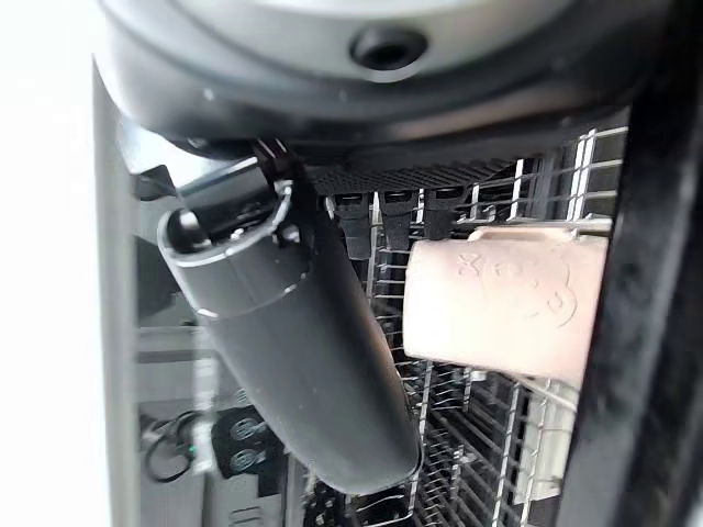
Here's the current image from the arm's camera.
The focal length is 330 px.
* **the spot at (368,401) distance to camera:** 7.1 cm.
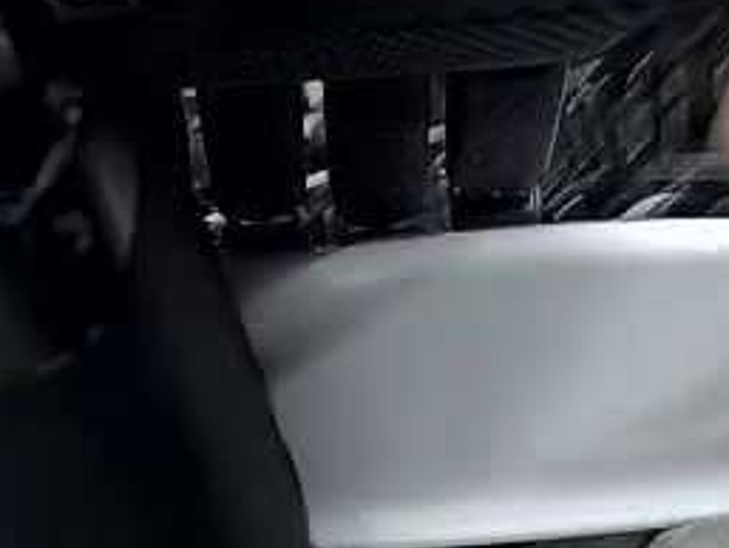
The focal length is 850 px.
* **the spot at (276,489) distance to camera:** 7.1 cm.
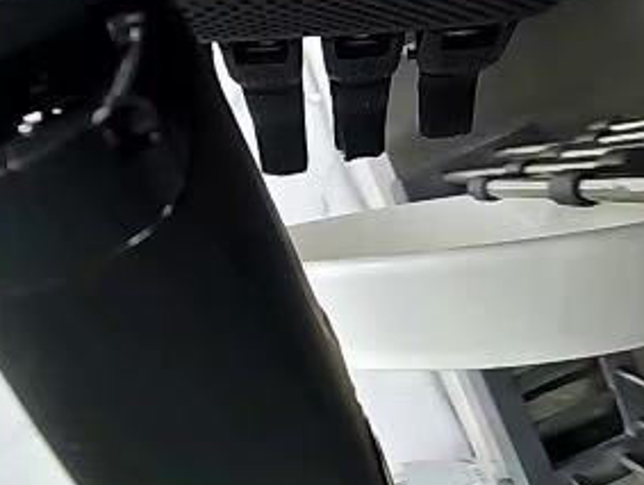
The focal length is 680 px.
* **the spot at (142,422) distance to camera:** 6.5 cm.
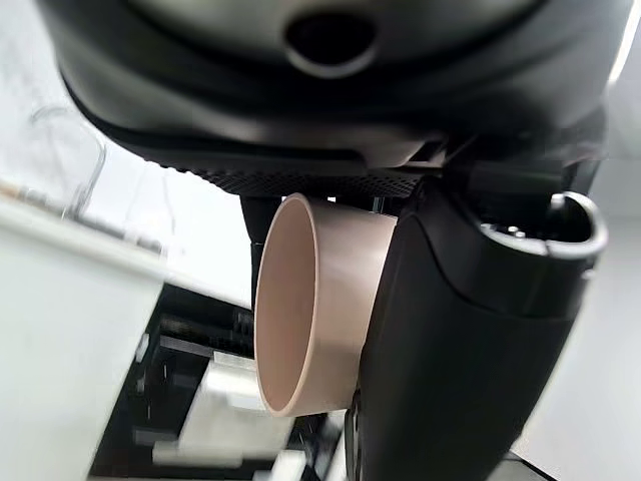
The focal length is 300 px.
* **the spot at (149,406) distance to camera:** 84.4 cm.
